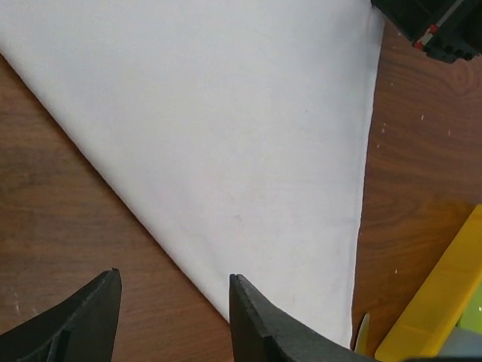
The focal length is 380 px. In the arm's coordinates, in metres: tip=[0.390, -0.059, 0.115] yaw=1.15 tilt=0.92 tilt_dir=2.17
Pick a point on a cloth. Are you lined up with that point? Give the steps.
Cloth: at (215, 98)
Where the gripper would land if lowered vertically: (83, 244)
Offset right in the picture ≈ 0.097 m
Offset up in the picture ≈ 0.099 m
Picture right, in the arm's axes = (cos(yaw), sin(yaw)) = (cos(1.15), sin(1.15)) = (0.408, 0.913)
Picture up, in the arm's axes = (-sin(yaw), cos(yaw)) = (-0.913, 0.408)
Move = offset right * picture right + offset up * picture up = 0.097 * (0.408, 0.913) + 0.099 * (-0.913, 0.408) = (-0.051, 0.129) m
Goal = tip + move = (0.390, -0.059) + (-0.051, 0.129) = (0.339, 0.070) m
Distance to move = sqrt((-0.051)^2 + 0.129^2) = 0.139 m
Lined up (within 0.02 m)? 0.139 >= 0.02, so no
